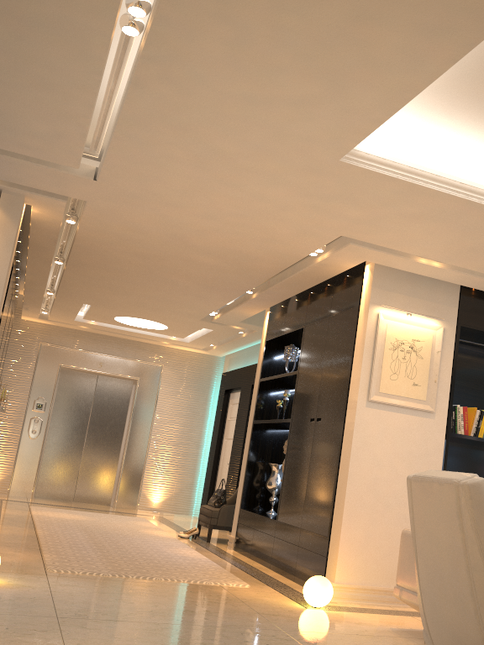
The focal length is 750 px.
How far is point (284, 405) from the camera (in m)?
8.006
